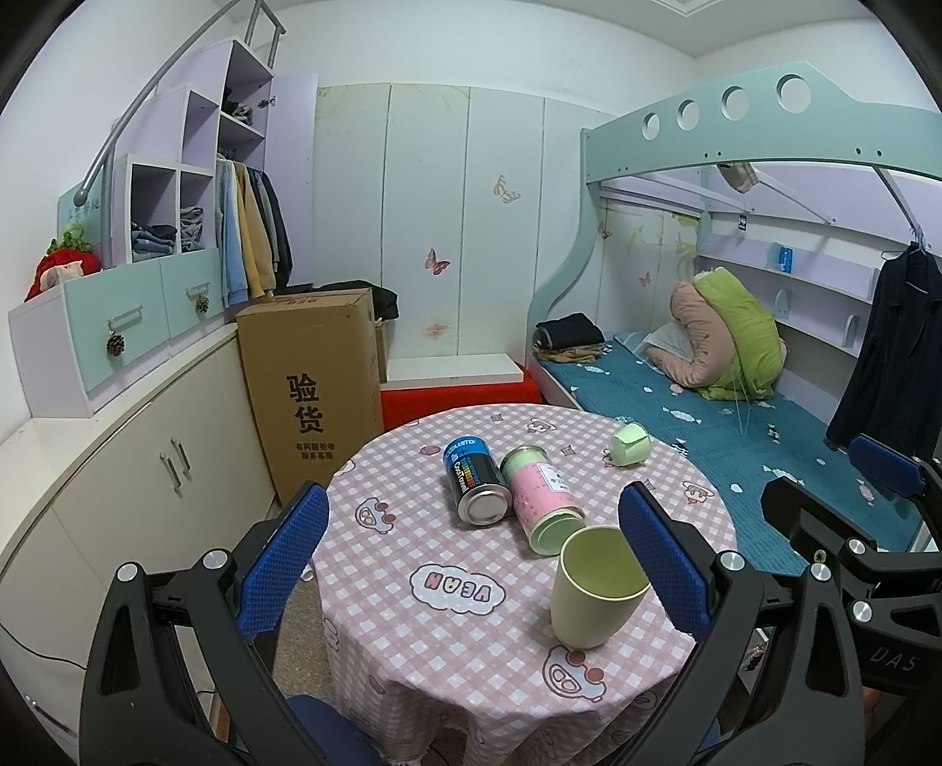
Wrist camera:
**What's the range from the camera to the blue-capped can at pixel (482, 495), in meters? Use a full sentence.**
The blue-capped can at pixel (482, 495) is at a depth of 0.392 m.

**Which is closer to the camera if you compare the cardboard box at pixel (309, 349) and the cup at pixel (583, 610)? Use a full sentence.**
Out of the cardboard box at pixel (309, 349) and the cup at pixel (583, 610), closest to the camera is the cup.

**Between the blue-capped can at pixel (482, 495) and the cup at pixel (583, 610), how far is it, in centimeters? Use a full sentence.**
As the crow flies, the cup at pixel (583, 610) to the blue-capped can at pixel (482, 495) is 19.0 cm.

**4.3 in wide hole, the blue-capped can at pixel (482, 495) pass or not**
Yes.

